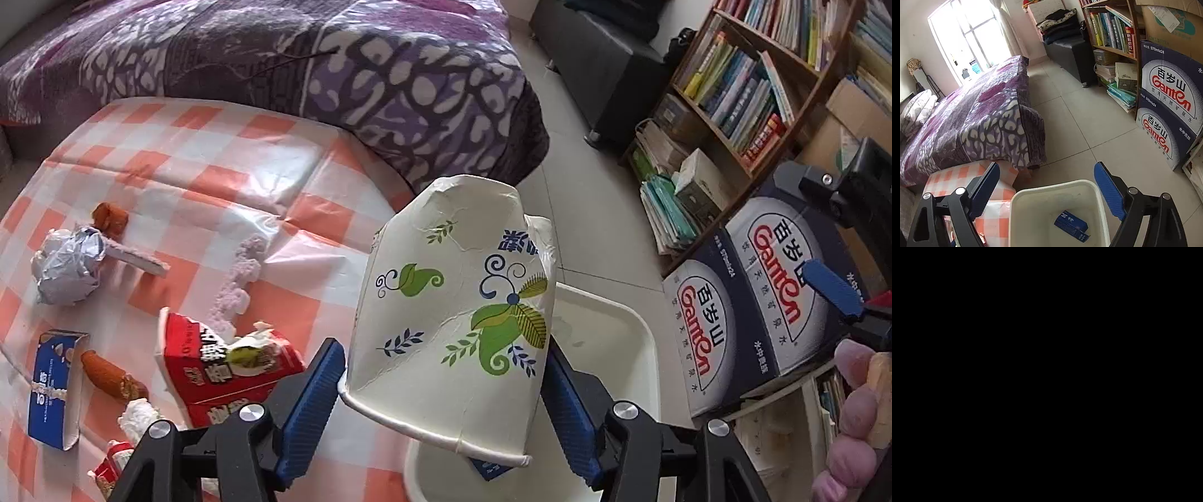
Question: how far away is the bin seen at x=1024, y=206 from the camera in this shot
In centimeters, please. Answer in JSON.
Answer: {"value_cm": 31.5}

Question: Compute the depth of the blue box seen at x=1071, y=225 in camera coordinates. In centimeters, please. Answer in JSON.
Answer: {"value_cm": 36.7}

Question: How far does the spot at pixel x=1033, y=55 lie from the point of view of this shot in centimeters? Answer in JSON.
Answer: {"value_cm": 212.4}

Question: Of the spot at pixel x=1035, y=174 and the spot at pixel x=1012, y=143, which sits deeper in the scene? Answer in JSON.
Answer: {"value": "spot at pixel x=1035, y=174"}

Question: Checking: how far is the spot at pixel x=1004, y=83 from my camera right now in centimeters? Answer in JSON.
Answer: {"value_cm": 70.3}

